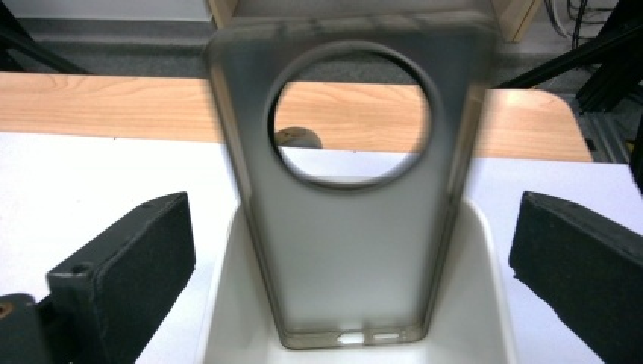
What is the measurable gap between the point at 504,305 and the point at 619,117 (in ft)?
4.585

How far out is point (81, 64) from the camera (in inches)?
51.66

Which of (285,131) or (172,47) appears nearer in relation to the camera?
(285,131)

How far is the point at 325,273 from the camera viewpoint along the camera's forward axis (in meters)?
0.137

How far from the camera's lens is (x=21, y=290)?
20.9 cm

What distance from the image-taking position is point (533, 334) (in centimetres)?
18.3

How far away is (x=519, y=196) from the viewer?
22.9cm

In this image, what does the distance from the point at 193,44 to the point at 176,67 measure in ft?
0.458

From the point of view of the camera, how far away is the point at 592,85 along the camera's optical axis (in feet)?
3.451

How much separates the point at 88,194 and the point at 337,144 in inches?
7.74

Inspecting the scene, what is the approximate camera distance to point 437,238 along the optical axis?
126 millimetres

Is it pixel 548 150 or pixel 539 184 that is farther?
pixel 548 150

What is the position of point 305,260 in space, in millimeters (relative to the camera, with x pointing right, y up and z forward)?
(-6, -31, 132)

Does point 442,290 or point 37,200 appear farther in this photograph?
point 37,200

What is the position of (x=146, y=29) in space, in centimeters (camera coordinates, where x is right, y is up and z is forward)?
(-74.9, 65.3, 140.4)

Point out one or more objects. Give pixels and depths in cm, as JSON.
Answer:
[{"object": "translucent grey phone case", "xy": [349, 251], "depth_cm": 12.9}, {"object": "small round fitting", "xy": [297, 137], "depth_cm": 28.9}, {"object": "white tray", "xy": [486, 302], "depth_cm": 11.4}]

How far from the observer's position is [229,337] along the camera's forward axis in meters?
0.121
